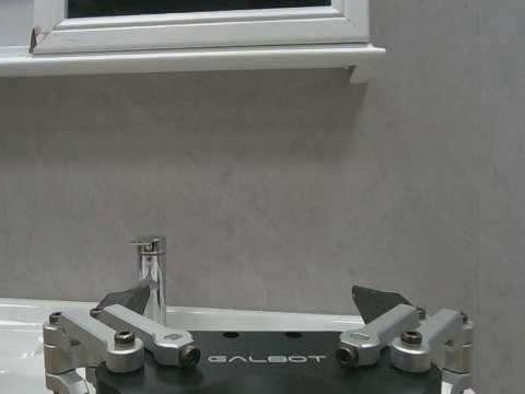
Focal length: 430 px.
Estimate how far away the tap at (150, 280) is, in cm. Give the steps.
Real size ≈ 4.1 cm
Edges: (138, 280), (165, 280)
Size in pixels = 165 − 138 = 27 px
Depth = focal length × real size ÷ size in pixels = 430 × 4.1 ÷ 27 = 65.3 cm
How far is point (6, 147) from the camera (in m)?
0.744
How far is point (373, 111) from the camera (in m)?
0.662
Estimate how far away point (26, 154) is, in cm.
73.8
